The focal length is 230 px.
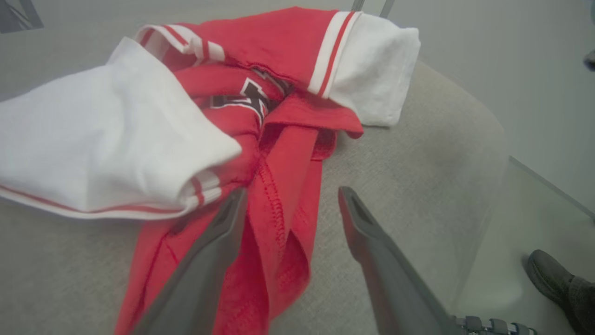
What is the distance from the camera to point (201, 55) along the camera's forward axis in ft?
0.463

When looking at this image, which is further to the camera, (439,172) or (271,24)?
(439,172)

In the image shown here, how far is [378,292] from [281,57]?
0.465 feet

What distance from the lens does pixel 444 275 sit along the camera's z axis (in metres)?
0.168

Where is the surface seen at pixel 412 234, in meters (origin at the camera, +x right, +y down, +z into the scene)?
(0.093, 0.046, 0.184)

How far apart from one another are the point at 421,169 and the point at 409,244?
91mm

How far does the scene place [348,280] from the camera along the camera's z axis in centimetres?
14.8

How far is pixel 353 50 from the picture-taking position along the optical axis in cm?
16.4

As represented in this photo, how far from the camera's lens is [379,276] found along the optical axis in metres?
0.065

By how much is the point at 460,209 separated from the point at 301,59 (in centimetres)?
19.8

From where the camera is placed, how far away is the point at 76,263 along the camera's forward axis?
0.109m

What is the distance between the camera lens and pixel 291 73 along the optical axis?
0.143m

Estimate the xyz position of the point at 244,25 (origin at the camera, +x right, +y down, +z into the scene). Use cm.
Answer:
(-3.6, -10.3, 15.1)

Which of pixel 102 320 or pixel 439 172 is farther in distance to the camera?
pixel 439 172

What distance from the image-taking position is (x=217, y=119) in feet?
0.434

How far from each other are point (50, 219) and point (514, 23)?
996mm
